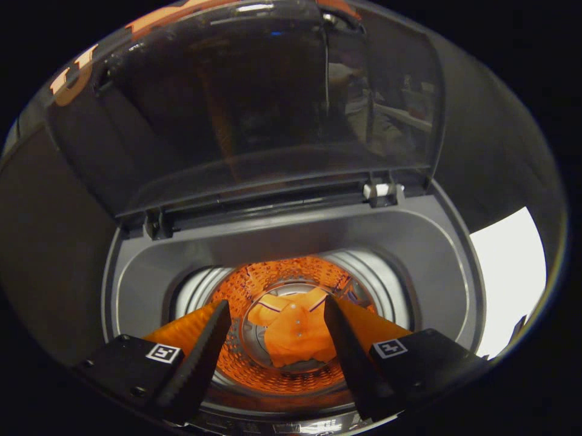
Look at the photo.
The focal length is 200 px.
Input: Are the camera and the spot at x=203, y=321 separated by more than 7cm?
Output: Yes.
